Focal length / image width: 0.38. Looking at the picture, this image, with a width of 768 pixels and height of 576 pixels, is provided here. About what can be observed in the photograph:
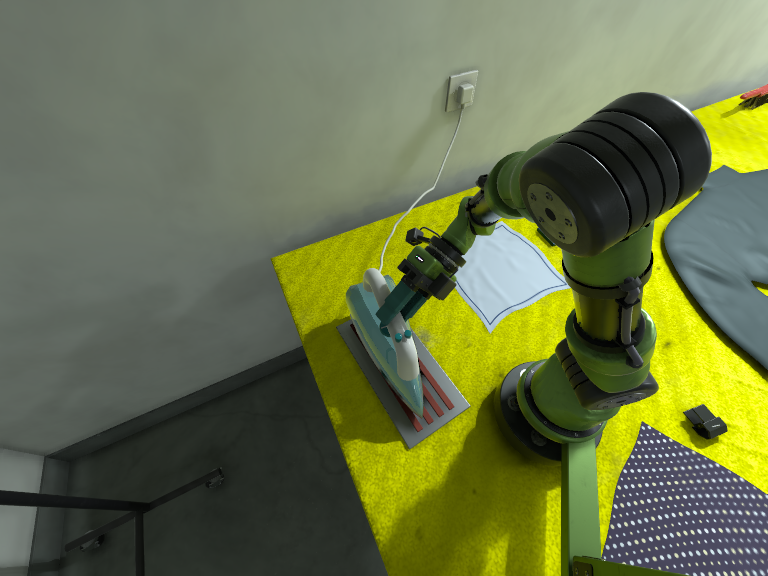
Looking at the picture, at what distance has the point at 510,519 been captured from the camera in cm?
49.2

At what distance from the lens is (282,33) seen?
0.573 m

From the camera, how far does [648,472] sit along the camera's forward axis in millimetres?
524

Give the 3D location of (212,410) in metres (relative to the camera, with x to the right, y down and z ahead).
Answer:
(-0.711, 0.508, 1.307)

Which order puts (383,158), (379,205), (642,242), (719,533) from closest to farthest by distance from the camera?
(642,242)
(719,533)
(383,158)
(379,205)

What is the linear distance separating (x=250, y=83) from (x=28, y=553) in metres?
1.503

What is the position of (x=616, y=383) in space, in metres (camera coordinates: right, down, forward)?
(0.254, 0.104, 0.344)

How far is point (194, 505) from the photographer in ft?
3.649

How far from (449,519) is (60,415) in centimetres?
126.1

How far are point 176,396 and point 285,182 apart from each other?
987 millimetres

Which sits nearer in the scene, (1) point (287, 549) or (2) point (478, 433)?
(2) point (478, 433)

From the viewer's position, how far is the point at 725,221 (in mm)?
851

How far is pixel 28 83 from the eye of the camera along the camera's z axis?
1.576ft

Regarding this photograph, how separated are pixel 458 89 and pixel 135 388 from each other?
54.14 inches

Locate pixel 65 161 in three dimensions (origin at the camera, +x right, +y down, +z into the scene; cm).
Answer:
(-57.2, -22.7, 56.6)

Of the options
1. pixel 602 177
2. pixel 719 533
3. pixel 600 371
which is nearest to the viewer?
pixel 602 177

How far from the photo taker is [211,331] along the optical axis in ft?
3.445

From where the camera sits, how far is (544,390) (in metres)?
0.474

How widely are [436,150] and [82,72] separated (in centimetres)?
76.4

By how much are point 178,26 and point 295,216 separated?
0.435 metres

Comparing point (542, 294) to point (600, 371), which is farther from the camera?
point (542, 294)

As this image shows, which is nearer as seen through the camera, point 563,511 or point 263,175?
point 563,511

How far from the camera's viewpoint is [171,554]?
40.69 inches
